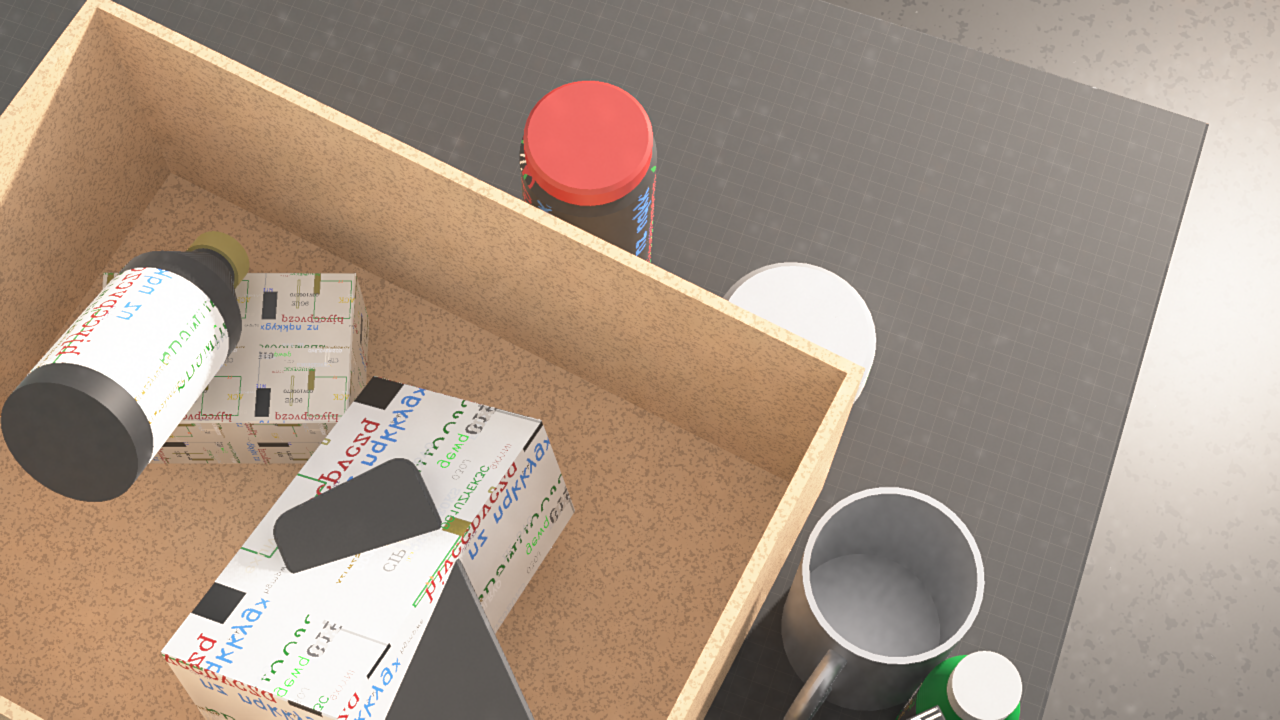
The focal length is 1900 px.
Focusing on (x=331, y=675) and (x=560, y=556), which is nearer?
(x=331, y=675)

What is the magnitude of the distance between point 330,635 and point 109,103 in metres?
0.302

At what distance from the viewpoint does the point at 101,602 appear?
0.951 meters

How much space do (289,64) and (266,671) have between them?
39.6cm

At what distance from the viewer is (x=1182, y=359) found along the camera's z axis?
5.577 ft

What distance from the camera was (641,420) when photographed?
994 mm

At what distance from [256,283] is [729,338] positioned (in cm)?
25.1

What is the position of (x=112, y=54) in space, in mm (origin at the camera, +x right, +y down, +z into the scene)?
(-256, -148, 921)

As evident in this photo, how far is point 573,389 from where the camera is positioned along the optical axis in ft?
3.279

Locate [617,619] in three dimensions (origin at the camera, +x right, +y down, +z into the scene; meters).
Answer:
(-0.011, 0.130, 0.954)

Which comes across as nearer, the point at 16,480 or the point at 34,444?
the point at 34,444

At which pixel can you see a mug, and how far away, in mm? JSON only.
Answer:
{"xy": [879, 600], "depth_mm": 960}

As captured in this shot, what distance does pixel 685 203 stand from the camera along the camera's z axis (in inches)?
41.14

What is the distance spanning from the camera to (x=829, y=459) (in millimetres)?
909

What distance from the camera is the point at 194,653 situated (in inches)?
32.77

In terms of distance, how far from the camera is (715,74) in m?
1.076

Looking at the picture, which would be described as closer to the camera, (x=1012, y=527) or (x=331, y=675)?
(x=331, y=675)

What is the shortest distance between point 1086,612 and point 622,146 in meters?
0.878
